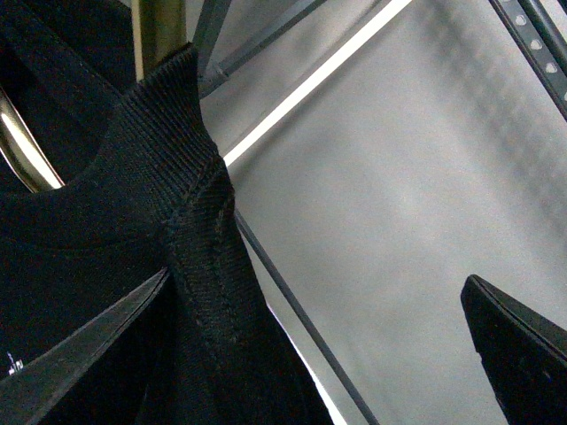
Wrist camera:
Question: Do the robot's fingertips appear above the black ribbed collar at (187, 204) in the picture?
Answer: No.

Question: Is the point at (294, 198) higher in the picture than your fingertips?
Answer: Yes.

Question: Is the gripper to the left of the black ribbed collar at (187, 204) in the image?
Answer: No.

